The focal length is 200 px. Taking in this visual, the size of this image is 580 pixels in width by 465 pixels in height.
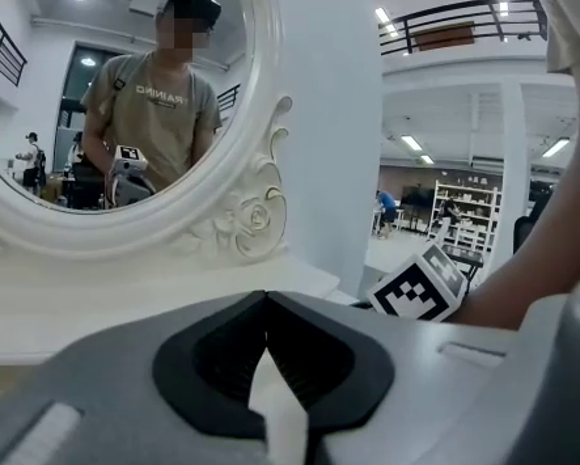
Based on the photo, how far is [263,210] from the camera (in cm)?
35.0

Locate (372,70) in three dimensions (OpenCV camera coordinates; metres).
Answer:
(0.362, -0.644, 0.621)

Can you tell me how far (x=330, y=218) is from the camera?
0.594m

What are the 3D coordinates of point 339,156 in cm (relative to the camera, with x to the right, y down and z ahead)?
(15.4, -22.4, 56.0)

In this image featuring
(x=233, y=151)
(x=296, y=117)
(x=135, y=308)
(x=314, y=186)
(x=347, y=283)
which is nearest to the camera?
(x=135, y=308)

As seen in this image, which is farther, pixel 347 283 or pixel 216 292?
pixel 347 283

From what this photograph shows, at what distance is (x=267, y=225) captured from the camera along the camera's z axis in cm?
37.3

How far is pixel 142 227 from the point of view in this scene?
0.694 feet

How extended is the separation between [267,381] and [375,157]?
80.3 centimetres

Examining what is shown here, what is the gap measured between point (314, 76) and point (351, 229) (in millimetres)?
516

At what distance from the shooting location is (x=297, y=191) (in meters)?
0.462

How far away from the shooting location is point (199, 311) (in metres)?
0.080

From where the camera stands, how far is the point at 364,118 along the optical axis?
62.9 centimetres

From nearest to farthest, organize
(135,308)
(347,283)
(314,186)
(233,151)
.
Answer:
(135,308) → (233,151) → (314,186) → (347,283)

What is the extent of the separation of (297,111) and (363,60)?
476mm

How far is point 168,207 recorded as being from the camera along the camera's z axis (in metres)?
0.229

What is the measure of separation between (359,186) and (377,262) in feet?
9.403

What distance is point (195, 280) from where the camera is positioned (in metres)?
0.290

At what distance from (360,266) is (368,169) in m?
0.419

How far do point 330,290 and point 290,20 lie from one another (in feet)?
1.955

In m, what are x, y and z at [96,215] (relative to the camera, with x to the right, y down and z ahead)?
(-0.235, -0.011, 0.176)

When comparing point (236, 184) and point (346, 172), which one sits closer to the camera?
point (236, 184)

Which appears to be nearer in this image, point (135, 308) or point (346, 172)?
point (135, 308)
